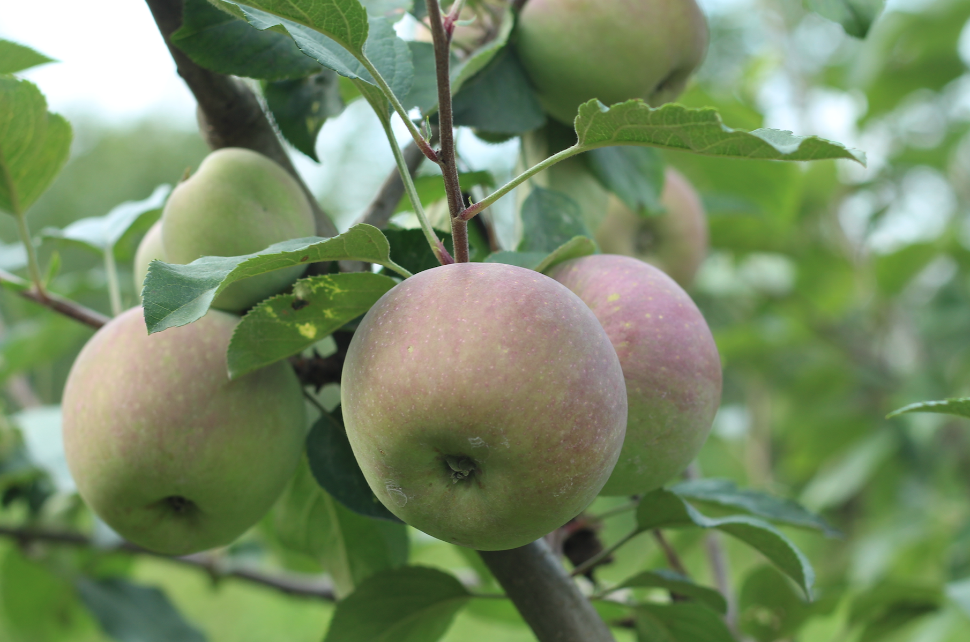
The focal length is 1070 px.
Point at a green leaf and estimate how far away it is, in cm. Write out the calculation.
Position in the image: (694, 132)
Edges: (577, 117), (862, 155)
Apparent size = √((862 - 577)² + (155 - 117)²) = 288 px
Actual size ≈ 7.4 cm
Depth = focal length · actual size / apparent size = 1070 · 7.4 / 288 = 27.5 cm
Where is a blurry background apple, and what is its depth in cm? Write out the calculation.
Position in the image: (651, 365)
Edges: (624, 256), (678, 471)
Apparent size = √((678 - 624)² + (471 - 256)²) = 222 px
Actual size ≈ 6.5 cm
Depth = focal length · actual size / apparent size = 1070 · 6.5 / 222 = 31.3 cm
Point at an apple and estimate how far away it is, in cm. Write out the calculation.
Position in the image: (484, 402)
Edges: (391, 290), (573, 515)
Apparent size = √((573 - 391)² + (515 - 290)²) = 289 px
Actual size ≈ 7.2 cm
Depth = focal length · actual size / apparent size = 1070 · 7.2 / 289 = 26.7 cm
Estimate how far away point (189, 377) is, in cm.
32.7
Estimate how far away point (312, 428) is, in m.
0.366
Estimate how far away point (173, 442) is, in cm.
31.9
